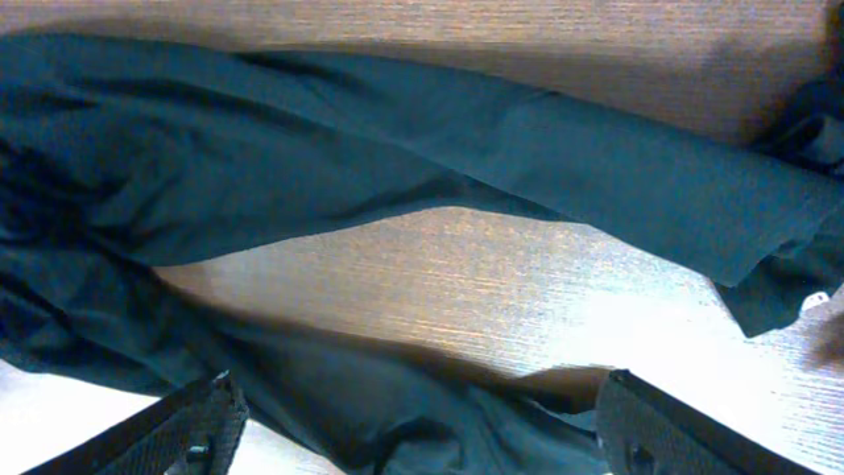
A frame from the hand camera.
What offset, measured in the gripper's frame, separates the fingertips from the black garment at pixel (191, 153)? Report lengths in cm. 15.9 to the left, 0.0 up, 22.1 forward
